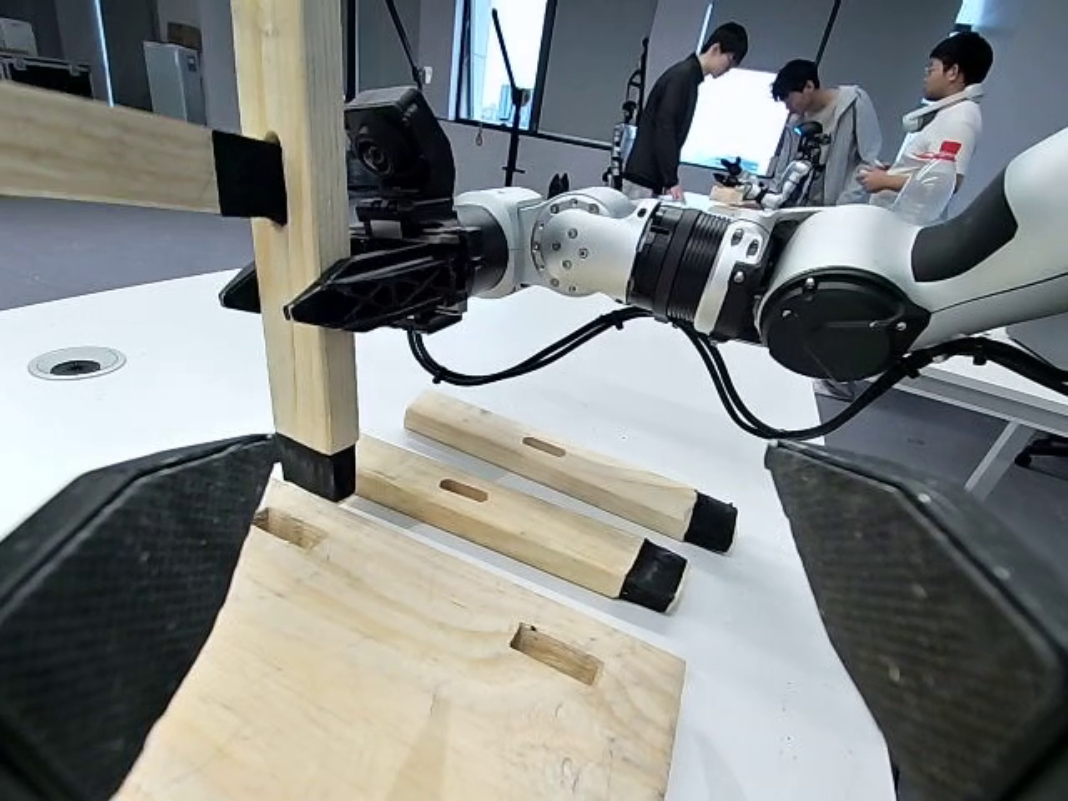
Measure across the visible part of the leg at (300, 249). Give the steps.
Real size ≈ 4.2 cm
Edge pixels: (254, 251), (349, 247)
Size in pixels = √((349 - 254)² + (251 - 247)²) = 95 px
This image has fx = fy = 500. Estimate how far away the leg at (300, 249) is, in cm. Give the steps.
Depth = focal length × real size / size in pixels = 500 × 4.2 / 95 = 22.1 cm
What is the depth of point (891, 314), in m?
0.230
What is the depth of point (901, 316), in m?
0.230
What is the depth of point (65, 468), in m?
0.298
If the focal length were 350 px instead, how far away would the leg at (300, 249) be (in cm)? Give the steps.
Depth = focal length × real size / size in pixels = 350 × 4.2 / 95 = 15.5 cm
